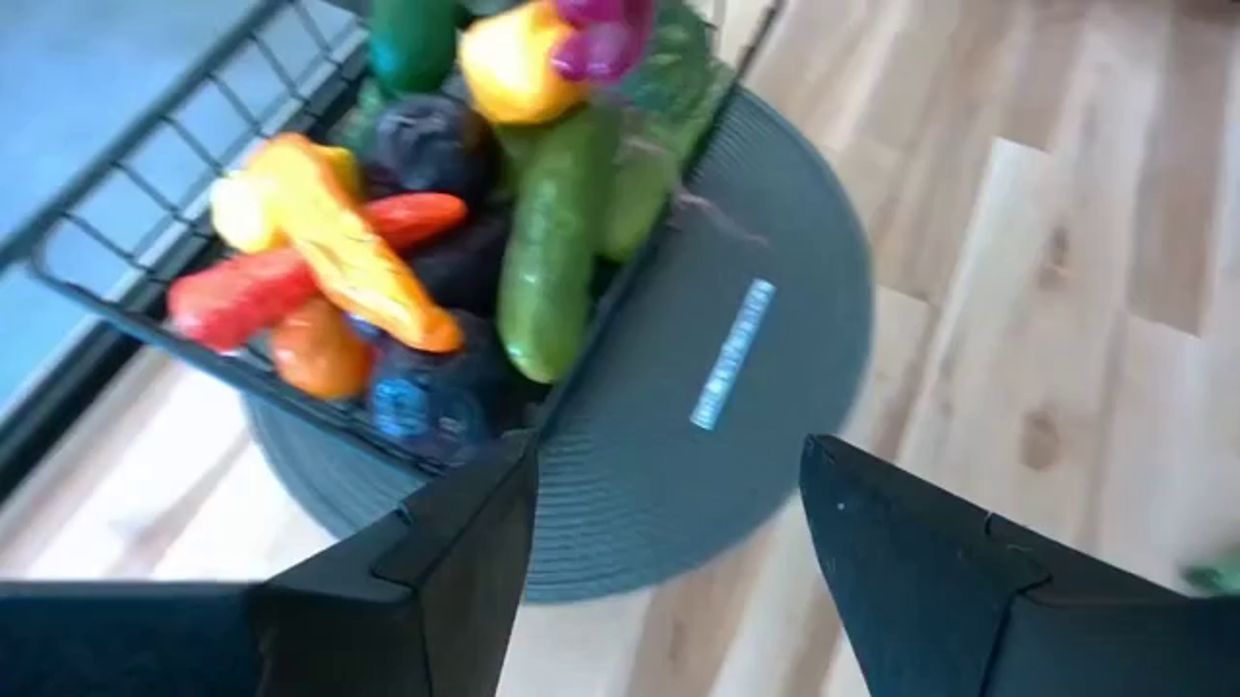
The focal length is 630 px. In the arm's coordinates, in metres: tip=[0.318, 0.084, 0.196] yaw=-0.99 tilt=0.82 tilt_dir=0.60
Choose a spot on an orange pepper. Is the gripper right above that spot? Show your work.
Orange pepper: pixel (341, 231)
Going straight down, the gripper lands at: (661, 596)
Offset right in the image ≈ -0.122 m
Offset up in the image ≈ 0.121 m
Image right, in the arm's axes = (cos(yaw), sin(yaw)) = (cos(-0.99), sin(-0.99)) = (0.549, -0.836)
Image up, in the arm's axes = (-sin(yaw), cos(yaw)) = (0.836, 0.549)
Move = offset right × image right + offset up × image up = -0.122 × (0.549, -0.836) + 0.121 × (0.836, 0.549) = (0.034, 0.168) m
New position = tip + move = (0.318, 0.084) + (0.034, 0.168) = (0.352, 0.252) m
Length of the move = √(0.034² + 0.168²) = 0.171 m
Lined up (within 0.02 m)? 0.171 ≥ 0.02, so no
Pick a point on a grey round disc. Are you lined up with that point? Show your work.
Grey round disc: pixel (777, 446)
Going straight down, the gripper lands at: (661, 596)
Offset right in the image ≈ 0.063 m
Offset up in the image ≈ 0.072 m
Image right, in the arm's axes = (cos(yaw), sin(yaw)) = (cos(-0.99), sin(-0.99)) = (0.549, -0.836)
Image up, in the arm's axes = (-sin(yaw), cos(yaw)) = (0.836, 0.549)
Move = offset right × image right + offset up × image up = 0.063 × (0.549, -0.836) + 0.072 × (0.836, 0.549) = (0.095, -0.013) m
New position = tip + move = (0.318, 0.084) + (0.095, -0.013) = (0.413, 0.071) m
Length of the move = √(0.095² + (-0.013)²) = 0.096 m
Lined up (within 0.02 m)? 0.096 ≥ 0.02, so no
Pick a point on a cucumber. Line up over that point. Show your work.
Cucumber: pixel (558, 244)
Going straight down, the gripper lands at: (661, 596)
Offset right in the image ≈ -0.039 m
Offset up in the image ≈ 0.123 m
Image right, in the arm's axes = (cos(yaw), sin(yaw)) = (cos(-0.99), sin(-0.99)) = (0.549, -0.836)
Image up, in the arm's axes = (-sin(yaw), cos(yaw)) = (0.836, 0.549)
Move = offset right × image right + offset up × image up = -0.039 × (0.549, -0.836) + 0.123 × (0.836, 0.549) = (0.081, 0.100) m
New position = tip + move = (0.318, 0.084) + (0.081, 0.100) = (0.399, 0.184) m
Length of the move = √(0.081² + 0.100²) = 0.129 m
Lined up already (within 0.02 m)? 0.129 ≥ 0.02, so no
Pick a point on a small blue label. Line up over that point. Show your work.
Small blue label: pixel (733, 349)
Going straight down, the gripper lands at: (661, 596)
Offset right in the image ≈ 0.043 m
Offset up in the image ≈ 0.128 m
Image right, in the arm's axes = (cos(yaw), sin(yaw)) = (cos(-0.99), sin(-0.99)) = (0.549, -0.836)
Image up, in the arm's axes = (-sin(yaw), cos(yaw)) = (0.836, 0.549)
Move = offset right × image right + offset up × image up = 0.043 × (0.549, -0.836) + 0.128 × (0.836, 0.549) = (0.131, 0.034) m
New position = tip + move = (0.318, 0.084) + (0.131, 0.034) = (0.449, 0.118) m
Length of the move = √(0.131² + 0.034²) = 0.135 m
Lined up already (within 0.02 m)? 0.135 ≥ 0.02, so no
